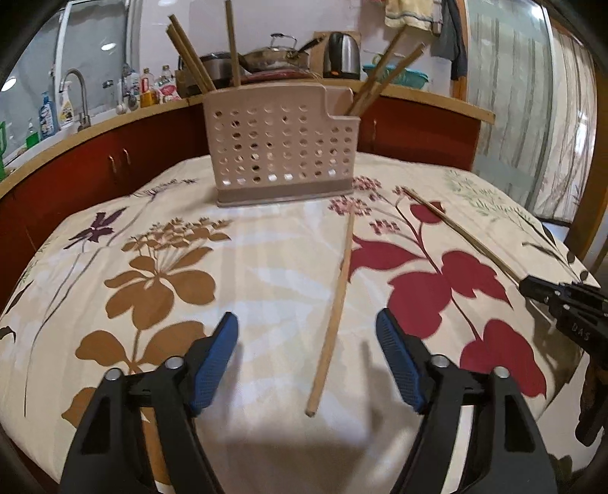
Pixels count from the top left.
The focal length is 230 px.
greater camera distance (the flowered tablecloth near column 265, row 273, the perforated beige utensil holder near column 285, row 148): The perforated beige utensil holder.
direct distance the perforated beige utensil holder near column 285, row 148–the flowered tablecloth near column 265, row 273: 148 millimeters.
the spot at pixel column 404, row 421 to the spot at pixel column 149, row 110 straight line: 1006 millimeters.
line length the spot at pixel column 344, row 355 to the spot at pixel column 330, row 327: 21 millimeters.
